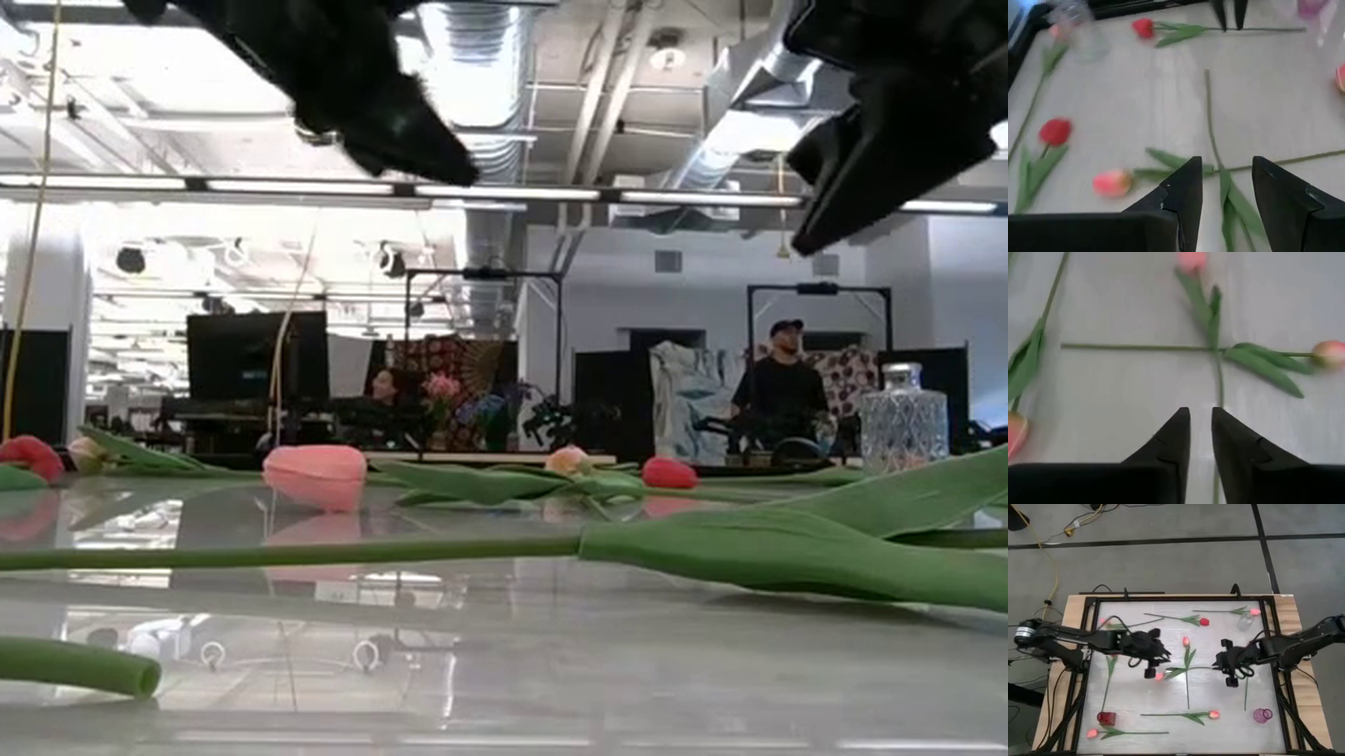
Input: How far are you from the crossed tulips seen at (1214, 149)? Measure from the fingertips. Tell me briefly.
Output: That's about 193 mm.
